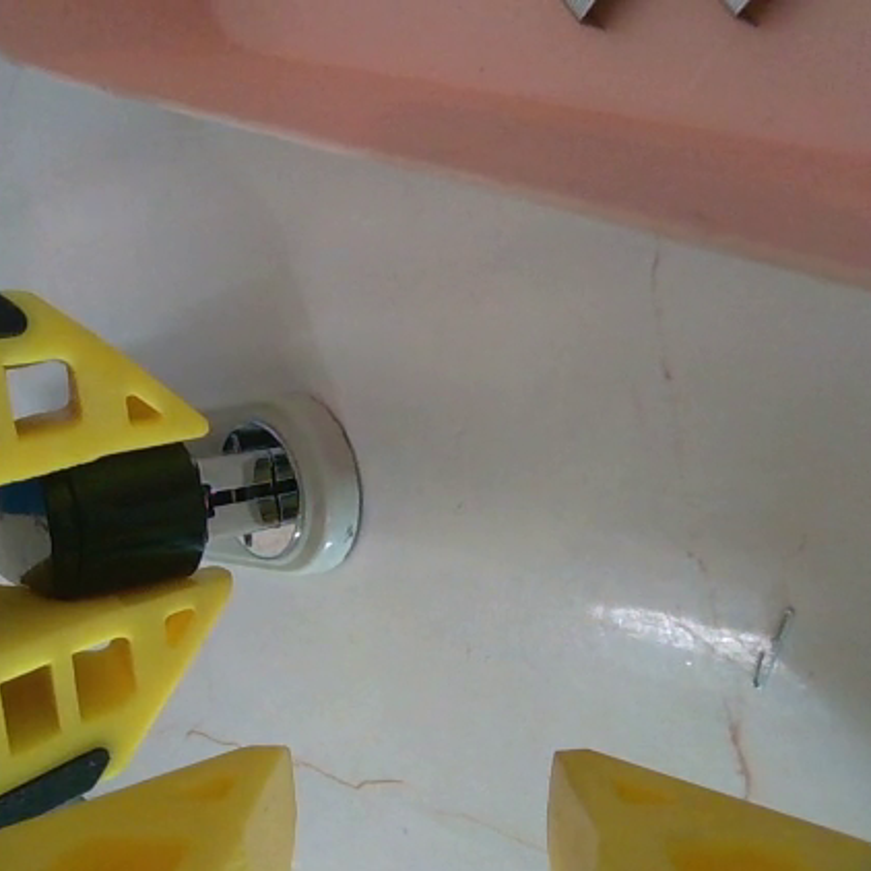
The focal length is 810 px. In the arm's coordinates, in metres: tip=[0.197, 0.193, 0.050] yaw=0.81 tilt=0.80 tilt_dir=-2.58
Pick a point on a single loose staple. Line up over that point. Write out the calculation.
Single loose staple: at (770, 642)
Where the gripper would land: (614, 666)
Offset right in the image ≈ 0.022 m
Offset up in the image ≈ 0.012 m
Image right, in the arm's axes = (cos(yaw), sin(yaw)) = (cos(0.81), sin(0.81)) = (0.689, 0.724)
Image up, in the arm's axes = (-sin(yaw), cos(yaw)) = (-0.724, 0.689)
Move = offset right × image right + offset up × image up = 0.022 × (0.689, 0.724) + 0.012 × (-0.724, 0.689) = (0.006, 0.024) m
Target = tip + move = (0.197, 0.193) + (0.006, 0.024) = (0.203, 0.217) m
Distance to move = √(0.006² + 0.024²) = 0.025 m
Lined up before moving (within 0.02 m)? 0.025 ≥ 0.02, so no
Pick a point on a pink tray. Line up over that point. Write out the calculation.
Pink tray: at (622, 124)
Where the gripper would land: (614, 666)
Offset right in the image ≈ -0.003 m
Offset up in the image ≈ 0.074 m
Image right, in the arm's axes = (cos(yaw), sin(yaw)) = (cos(0.81), sin(0.81)) = (0.689, 0.724)
Image up, in the arm's axes = (-sin(yaw), cos(yaw)) = (-0.724, 0.689)
Move = offset right × image right + offset up × image up = -0.003 × (0.689, 0.724) + 0.074 × (-0.724, 0.689) = (-0.056, 0.049) m
Target = tip + move = (0.197, 0.193) + (-0.056, 0.049) = (0.141, 0.242) m
Distance to move = √((-0.056)² + 0.049²) = 0.074 m
Lined up before moving (within 0.02 m)? 0.074 ≥ 0.02, so no
